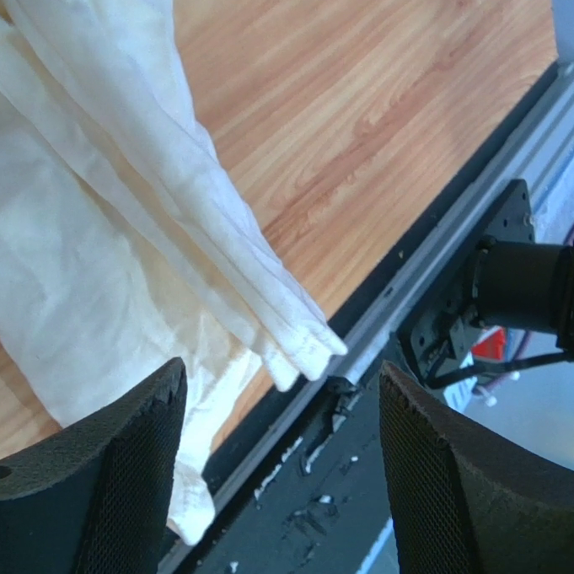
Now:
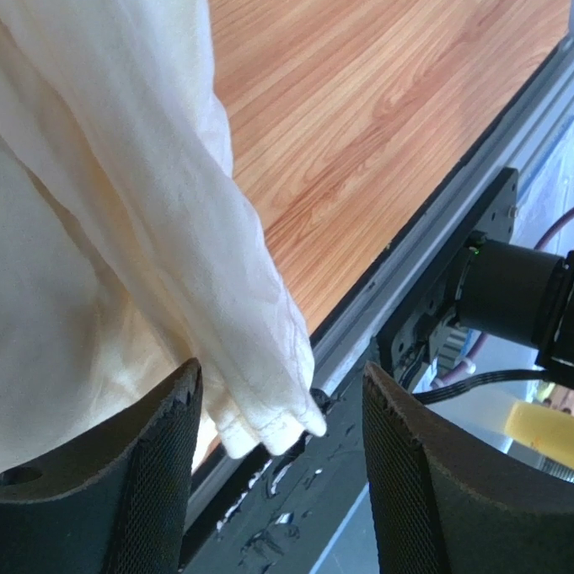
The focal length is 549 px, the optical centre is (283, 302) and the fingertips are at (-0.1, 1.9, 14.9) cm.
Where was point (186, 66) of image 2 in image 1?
[176, 95]
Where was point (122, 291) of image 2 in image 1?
[154, 257]
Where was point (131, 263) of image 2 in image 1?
[158, 226]
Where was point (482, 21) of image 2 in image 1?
[453, 52]
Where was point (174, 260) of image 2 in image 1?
[193, 212]
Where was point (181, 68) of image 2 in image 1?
[172, 97]
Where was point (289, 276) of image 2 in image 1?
[295, 267]
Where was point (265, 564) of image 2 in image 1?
[310, 543]
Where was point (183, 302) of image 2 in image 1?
[206, 244]
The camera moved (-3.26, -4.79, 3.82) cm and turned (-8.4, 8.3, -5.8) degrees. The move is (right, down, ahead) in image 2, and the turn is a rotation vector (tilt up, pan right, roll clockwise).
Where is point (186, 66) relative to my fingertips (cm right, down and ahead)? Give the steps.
In image 1: (176, 95)
Lens distortion: small
Without the rotation = (176, 95) rotated by (8.4, -8.3, 5.8) degrees = (108, -29)
Parallax in y = -29 - 66 = -95 px
Pixels from centre = -29 - 302 = -331 px
Depth = (focal length * move down - pixels from centre * move ahead) / parallax = (549 * (-4.79) - (-331) * 3.82) / (-95) = (-2629.71 - (-1264.42)) / (-95) = -1365.29 / (-95) = 14.4 cm
Right of the camera = (x - centre x) * depth / focal length = (186 - 283) * 14.4 / 549 = -2.5 cm
Down from the camera = (y - centre y) * depth / focal length = (66 - 302) * 14.4 / 549 = -6.2 cm
From the fingertips = (right, down, depth) - fingertips = (-2.5, -6.2, 14.4) - (-0.1, 1.9, 14.9) = (-2.4, -8.1, -0.5) cm
Between the fingers? no
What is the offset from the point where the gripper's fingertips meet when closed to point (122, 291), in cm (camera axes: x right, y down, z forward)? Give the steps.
In image 1: (154, 257)
Lens distortion: small
Without the rotation = (154, 257) rotated by (8.4, -8.3, 5.8) degrees = (72, 152)
Parallax in y = 152 - 291 = -139 px
Pixels from centre = 152 - 302 = -150 px
Depth = (focal length * move down - pixels from centre * move ahead) / parallax = (549 * (-4.79) - (-150) * 3.82) / (-139) = (-2629.71 - (-573)) / (-139) = -2056.71 / (-139) = 14.8 cm
Right of the camera = (x - centre x) * depth / focal length = (122 - 283) * 14.8 / 549 = -4.3 cm
Down from the camera = (y - centre y) * depth / focal length = (291 - 302) * 14.8 / 549 = -0.3 cm
From the fingertips = (right, down, depth) - fingertips = (-4.3, -0.3, 14.8) - (-0.1, 1.9, 14.9) = (-4.2, -2.2, -0.1) cm
Between the fingers? no
